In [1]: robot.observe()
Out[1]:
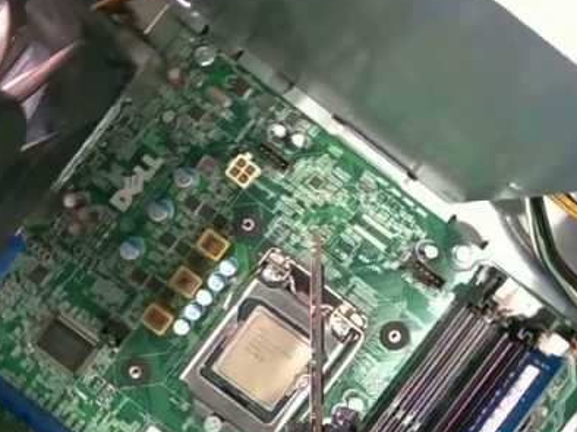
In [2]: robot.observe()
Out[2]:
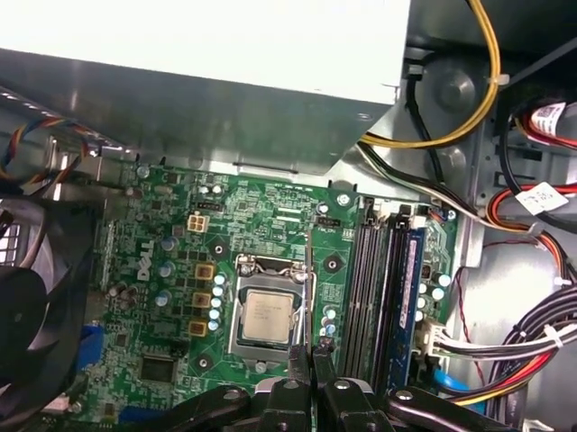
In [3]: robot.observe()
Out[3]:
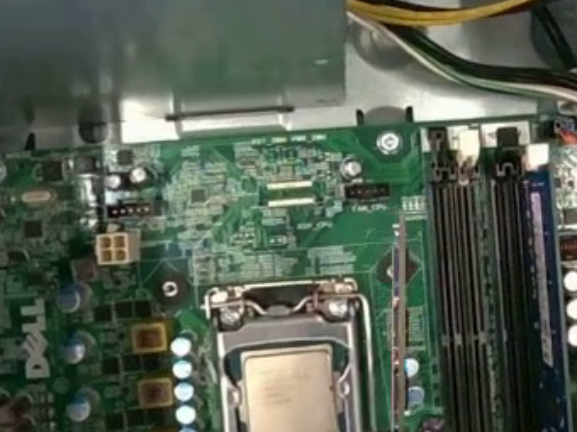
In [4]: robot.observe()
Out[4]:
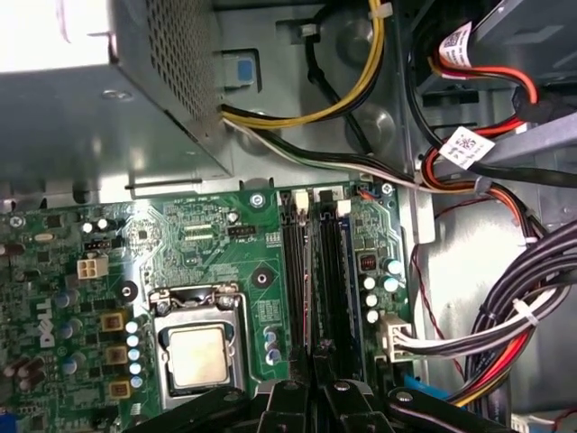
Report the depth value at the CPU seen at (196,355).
19.2 cm.
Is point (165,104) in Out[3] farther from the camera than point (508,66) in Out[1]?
Yep.
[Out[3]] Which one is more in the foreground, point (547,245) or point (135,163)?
Point (547,245).
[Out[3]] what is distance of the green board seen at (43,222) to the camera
23.4 cm.
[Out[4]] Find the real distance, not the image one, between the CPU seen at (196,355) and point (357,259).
10.1 cm.
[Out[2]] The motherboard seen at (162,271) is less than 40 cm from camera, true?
Yep.
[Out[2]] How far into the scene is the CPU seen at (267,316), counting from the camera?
22.8 cm.
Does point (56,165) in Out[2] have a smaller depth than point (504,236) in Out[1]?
Yep.
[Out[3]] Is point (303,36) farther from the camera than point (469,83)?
Nope.
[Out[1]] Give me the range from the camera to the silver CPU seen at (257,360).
22.9 cm.
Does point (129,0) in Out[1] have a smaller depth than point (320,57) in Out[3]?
Nope.
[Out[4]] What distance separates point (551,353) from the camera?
22.1 cm.
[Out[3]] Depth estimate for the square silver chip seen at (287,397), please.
22.3 cm.
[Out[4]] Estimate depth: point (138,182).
19.7 cm.
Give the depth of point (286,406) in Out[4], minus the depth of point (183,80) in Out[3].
-8.4 cm.
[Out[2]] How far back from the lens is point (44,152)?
18.5 cm.
